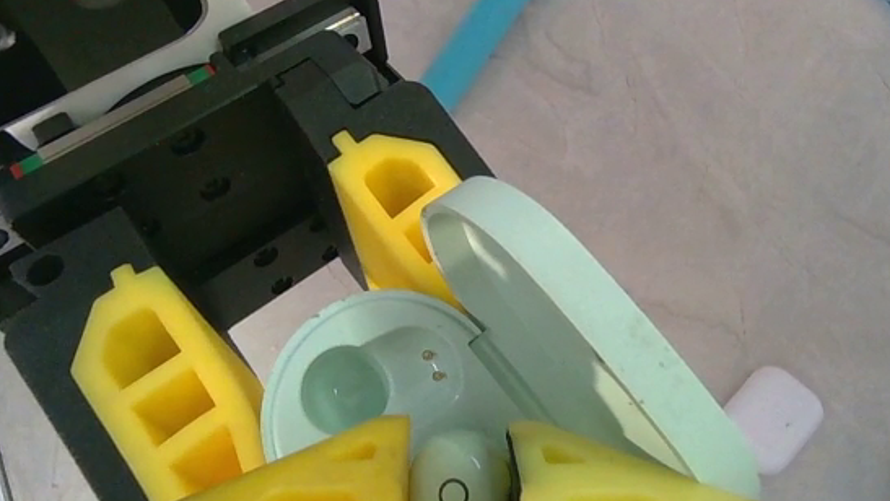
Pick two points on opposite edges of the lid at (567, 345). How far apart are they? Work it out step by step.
Actual span ≈ 4.3 cm
Edge pixels: (438, 198), (677, 469)
Span in the image = √((677 − 438)² + (469 − 198)²) = 361 px
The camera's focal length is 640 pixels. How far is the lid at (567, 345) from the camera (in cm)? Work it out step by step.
Depth = focal length × actual span / span in the image = 640 × 4.3 / 361 = 7.6 cm
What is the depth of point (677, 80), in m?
0.488
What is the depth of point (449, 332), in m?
0.106
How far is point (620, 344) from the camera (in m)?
0.071
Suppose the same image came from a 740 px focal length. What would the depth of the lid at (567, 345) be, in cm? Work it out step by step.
Depth = focal length × actual span / span in the image = 740 × 4.3 / 361 = 8.8 cm
